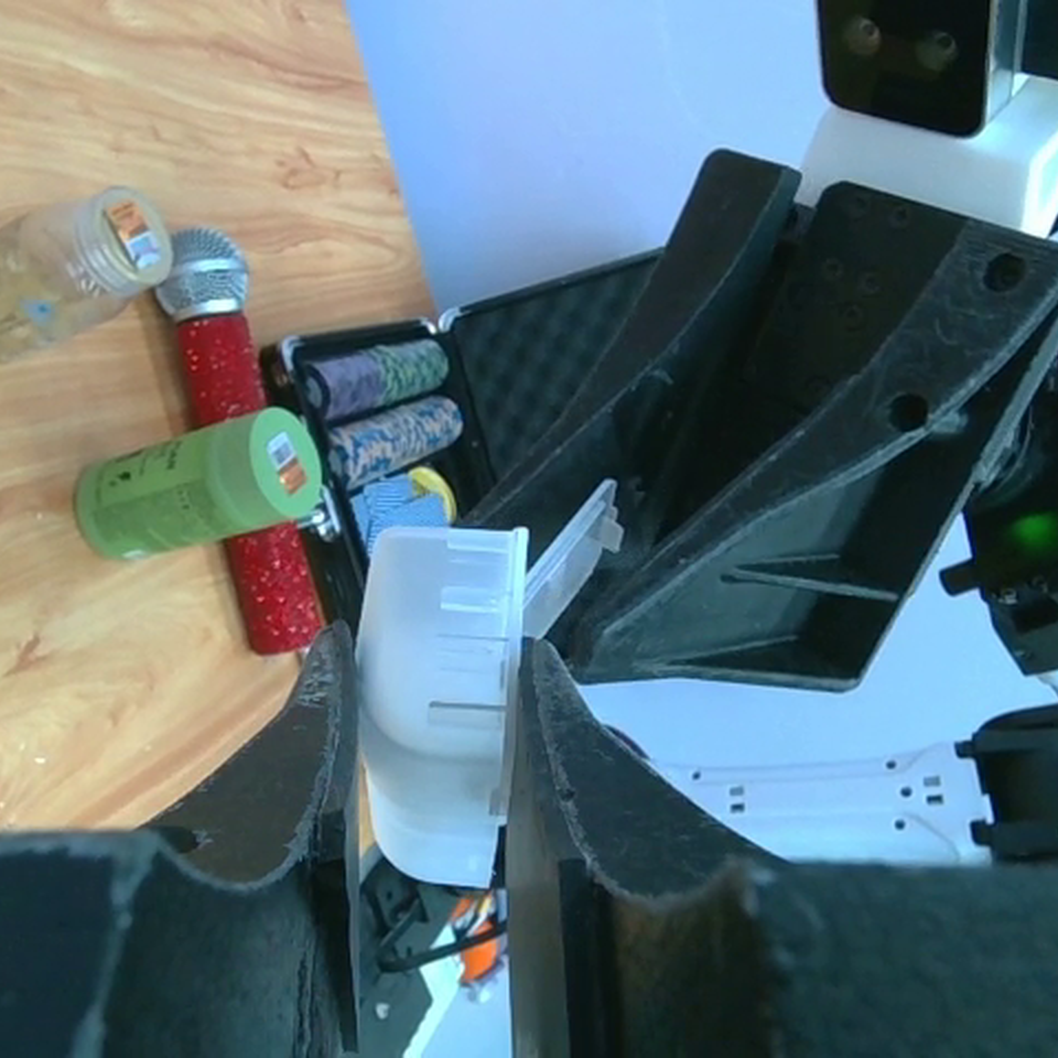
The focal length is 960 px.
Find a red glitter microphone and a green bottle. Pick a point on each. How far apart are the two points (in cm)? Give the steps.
Red glitter microphone: at (201, 292), depth ≈ 49.4 cm
Green bottle: at (221, 483), depth ≈ 40.3 cm
Offset in the image plane ≈ 11.0 cm
Depth offset = 49.4 - 40.3 = 9.1 cm
Straight-line distance = √(offset in the image plane² + depth offset²) = √(11.0² + 9.1²) = 14.3 cm
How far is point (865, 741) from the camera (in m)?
0.84
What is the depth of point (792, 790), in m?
0.56
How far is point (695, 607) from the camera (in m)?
0.18
